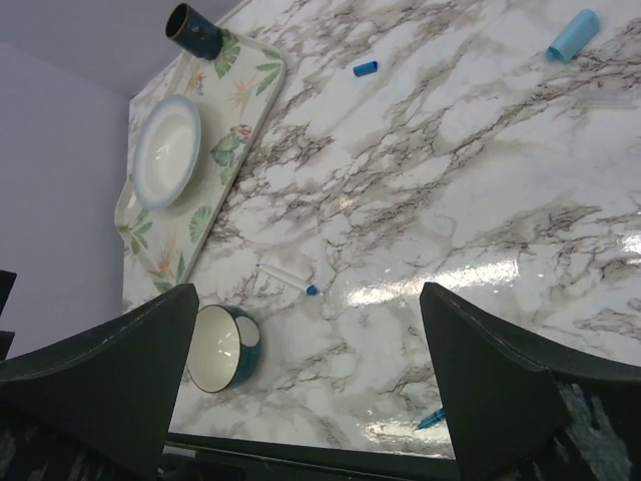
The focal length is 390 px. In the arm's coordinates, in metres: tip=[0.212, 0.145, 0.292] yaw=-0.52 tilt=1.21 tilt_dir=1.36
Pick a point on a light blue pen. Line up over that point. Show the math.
Light blue pen: pixel (428, 421)
Going straight down, the gripper lands at: (506, 315)
Offset right in the picture ≈ -0.083 m
Offset up in the picture ≈ -0.101 m
Picture right, in the arm's axes = (cos(yaw), sin(yaw)) = (cos(-0.52), sin(-0.52)) = (0.868, -0.497)
Picture up, in the arm's axes = (-sin(yaw), cos(yaw)) = (0.497, 0.868)
Move = offset right · picture right + offset up · picture up = -0.083 · (0.868, -0.497) + (-0.101) · (0.497, 0.868) = (-0.122, -0.046) m
Goal = tip + move = (0.212, 0.145) + (-0.122, -0.046) = (0.090, 0.099) m
Distance to move = √((-0.122)² + (-0.046)²) = 0.130 m
Lined up to begin with (within 0.02 m)? 0.130 ≥ 0.02, so no
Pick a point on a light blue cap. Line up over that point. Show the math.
Light blue cap: pixel (584, 25)
Going straight down, the gripper lands at: (506, 315)
Offset right in the picture ≈ 0.097 m
Offset up in the picture ≈ 0.246 m
Picture right, in the arm's axes = (cos(yaw), sin(yaw)) = (cos(-0.52), sin(-0.52)) = (0.868, -0.497)
Picture up, in the arm's axes = (-sin(yaw), cos(yaw)) = (0.497, 0.868)
Move = offset right · picture right + offset up · picture up = 0.097 · (0.868, -0.497) + 0.246 · (0.497, 0.868) = (0.206, 0.165) m
Goal = tip + move = (0.212, 0.145) + (0.206, 0.165) = (0.418, 0.310) m
Distance to move = √(0.206² + 0.165²) = 0.264 m
Lined up to begin with (within 0.02 m)? 0.264 ≥ 0.02, so no
